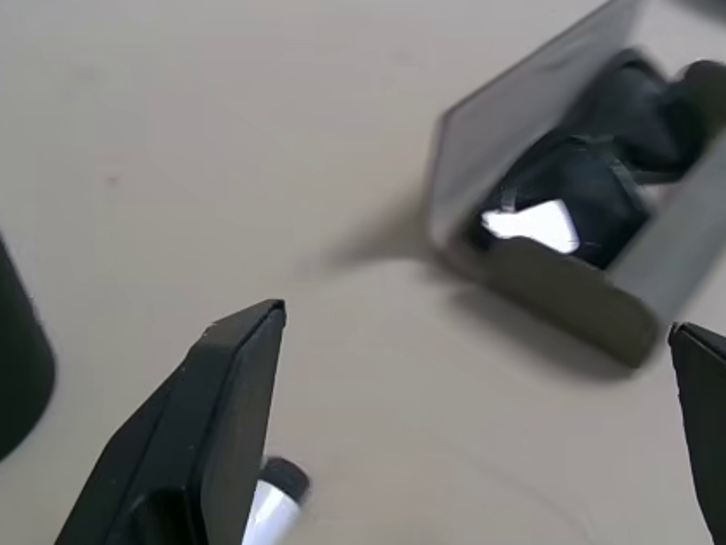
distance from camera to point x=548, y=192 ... 9.0 in.
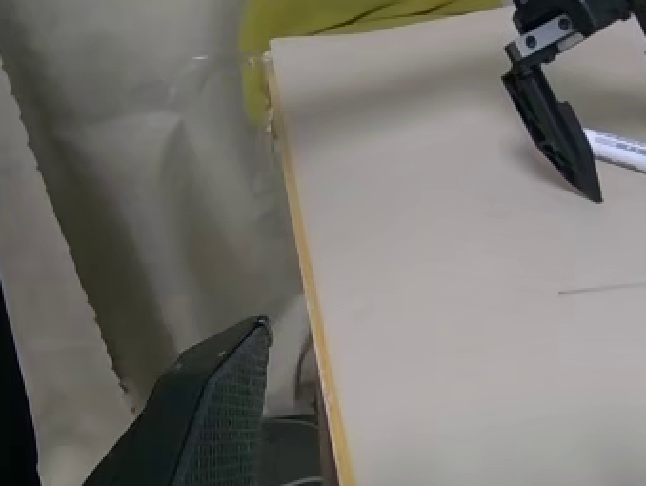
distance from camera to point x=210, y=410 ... 4.0 in.
